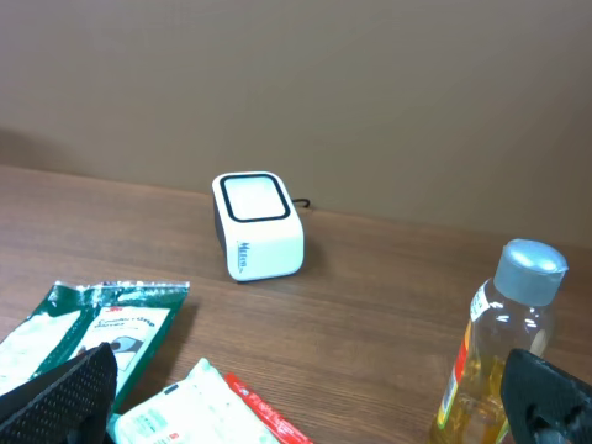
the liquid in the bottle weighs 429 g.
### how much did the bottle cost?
i can't tell what the bottle cost from a photo.

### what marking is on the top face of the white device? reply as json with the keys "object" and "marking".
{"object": "white device", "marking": "black rounded square outline"}

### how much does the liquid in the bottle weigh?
it weighs 429 g.

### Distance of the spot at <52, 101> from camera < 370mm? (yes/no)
no

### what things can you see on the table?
there's a small white boxy device, a capped bottle, some green and white packets and a thin red item.

